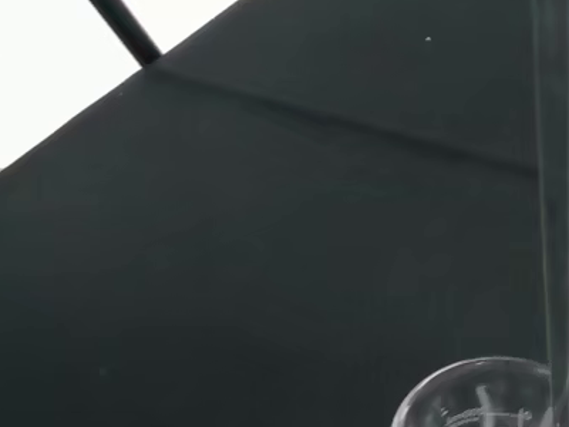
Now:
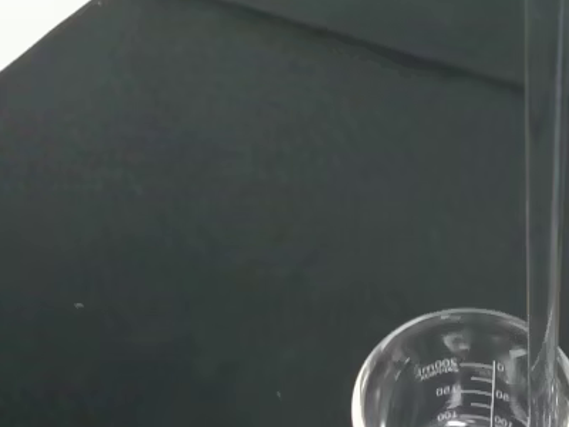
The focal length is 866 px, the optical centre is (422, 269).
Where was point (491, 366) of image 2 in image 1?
[517, 415]
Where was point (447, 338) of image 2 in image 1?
[478, 386]
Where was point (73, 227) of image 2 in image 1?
[96, 300]
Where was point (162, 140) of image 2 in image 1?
[182, 218]
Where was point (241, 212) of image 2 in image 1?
[260, 284]
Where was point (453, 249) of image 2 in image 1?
[467, 316]
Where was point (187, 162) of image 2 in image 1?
[206, 238]
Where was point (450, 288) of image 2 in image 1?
[466, 352]
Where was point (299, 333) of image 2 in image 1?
[320, 398]
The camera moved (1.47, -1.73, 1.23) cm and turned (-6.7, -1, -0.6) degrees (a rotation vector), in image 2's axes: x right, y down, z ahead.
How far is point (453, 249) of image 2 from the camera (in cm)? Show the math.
In image 1: (467, 316)
Lens distortion: small
Without the rotation = (467, 316) rotated by (6.7, 1, 0.6) degrees = (482, 215)
Disparity in y = 215 − 249 = -34 px
Pixels from centre = 215 − 269 = -54 px
Depth = (focal length × move down − pixels from centre × move ahead) / disparity = (866 × (-1.73) − (-54) × 1.23) / (-34) = (-1498.18 − (-66.42)) / (-34) = -1431.76 / (-34) = 42.1 cm
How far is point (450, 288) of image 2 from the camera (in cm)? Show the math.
In image 1: (466, 352)
Lens distortion: small
Without the rotation = (466, 352) rotated by (6.7, 1, 0.6) degrees = (481, 251)
Disparity in y = 251 − 288 = -37 px
Pixels from centre = 251 − 269 = -18 px
Depth = (focal length × move down − pixels from centre × move ahead) / disparity = (866 × (-1.73) − (-18) × 1.23) / (-37) = (-1498.18 − (-22.14)) / (-37) = -1476.04 / (-37) = 39.9 cm
